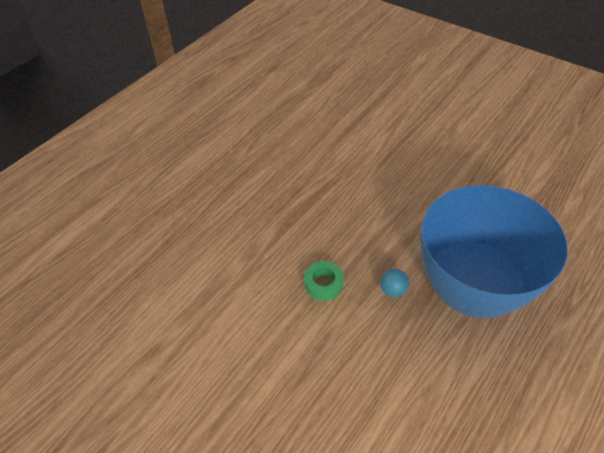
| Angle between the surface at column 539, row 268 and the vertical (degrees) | 19 |
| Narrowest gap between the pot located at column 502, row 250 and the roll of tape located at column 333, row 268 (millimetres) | 111 |
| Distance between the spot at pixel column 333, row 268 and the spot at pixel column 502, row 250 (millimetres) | 254 |
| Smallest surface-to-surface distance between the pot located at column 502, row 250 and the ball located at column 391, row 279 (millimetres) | 25 |
